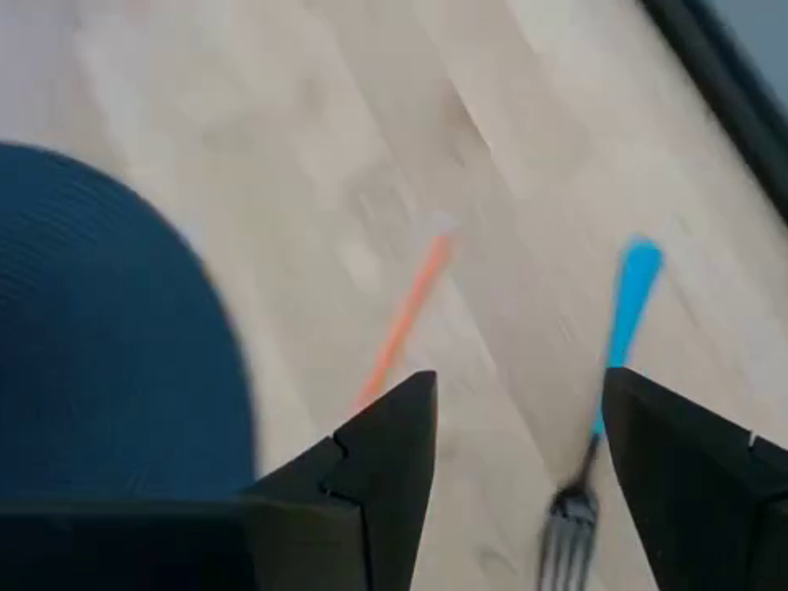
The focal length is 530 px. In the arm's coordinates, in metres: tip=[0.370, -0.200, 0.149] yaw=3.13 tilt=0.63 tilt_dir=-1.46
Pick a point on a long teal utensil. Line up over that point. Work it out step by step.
Long teal utensil: at (568, 536)
Spot straight below the gripper: (517, 419)
Offset right in the picture: about 0.023 m
Offset up in the picture: about -0.051 m
Picture right, in the arm's axes = (cos(yaw), sin(yaw)) = (cos(3.13), sin(3.13)) = (-1.000, 0.012)
Picture up, in the arm's axes = (-sin(yaw), cos(yaw)) = (-0.012, -1.000)
Move = offset right * picture right + offset up * picture up = 0.023 * (-1.000, 0.012) + (-0.051) * (-0.012, -1.000) = (-0.022, 0.051) m
Goal = tip + move = (0.370, -0.200) + (-0.022, 0.051) = (0.348, -0.149) m
Length of the move = sqrt((-0.022)^2 + 0.051^2) = 0.056 m
Lined up before moving (within 0.02 m)? 0.056 >= 0.02, so no
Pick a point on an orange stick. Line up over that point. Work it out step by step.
Orange stick: at (437, 260)
Spot straight below the gripper: (517, 419)
Offset right in the picture: about -0.039 m
Offset up in the picture: about 0.080 m
Picture right, in the arm's axes = (cos(yaw), sin(yaw)) = (cos(3.13), sin(3.13)) = (-1.000, 0.012)
Picture up, in the arm's axes = (-sin(yaw), cos(yaw)) = (-0.012, -1.000)
Move = offset right * picture right + offset up * picture up = -0.039 * (-1.000, 0.012) + 0.080 * (-0.012, -1.000) = (0.038, -0.080) m
Goal = tip + move = (0.370, -0.200) + (0.038, -0.080) = (0.408, -0.280) m
Length of the move = sqrt(0.038^2 + (-0.080)^2) = 0.089 m
Lined up before moving (within 0.02 m)? 0.089 >= 0.02, so no
